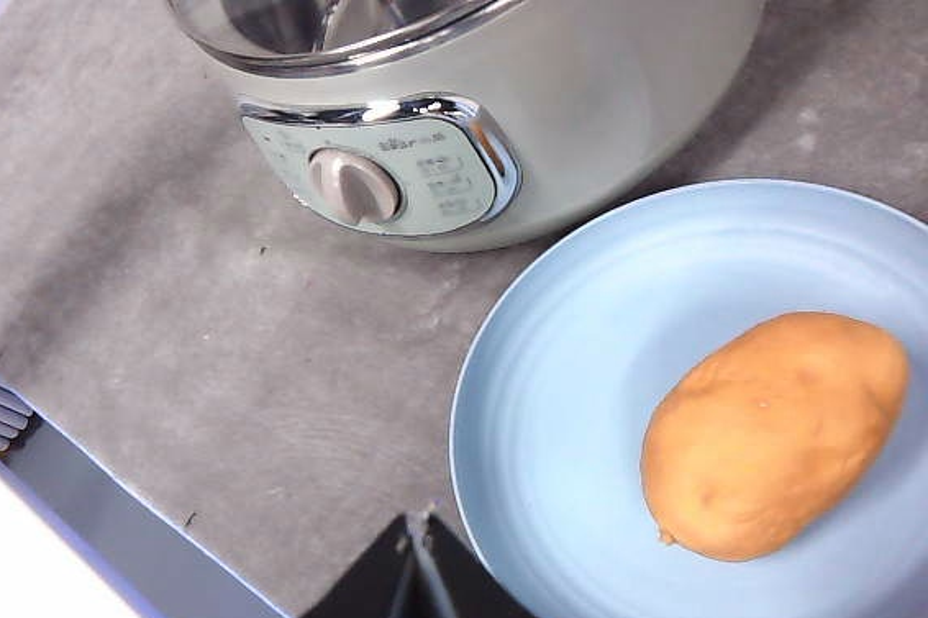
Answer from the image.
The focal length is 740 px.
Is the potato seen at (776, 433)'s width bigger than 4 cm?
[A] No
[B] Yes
[B]
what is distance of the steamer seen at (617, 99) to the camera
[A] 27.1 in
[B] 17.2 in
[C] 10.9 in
[C]
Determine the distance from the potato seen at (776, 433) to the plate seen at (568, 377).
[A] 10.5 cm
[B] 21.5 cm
[A]
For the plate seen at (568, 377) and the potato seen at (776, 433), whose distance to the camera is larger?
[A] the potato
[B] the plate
[B]
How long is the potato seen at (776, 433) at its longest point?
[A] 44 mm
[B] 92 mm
[B]
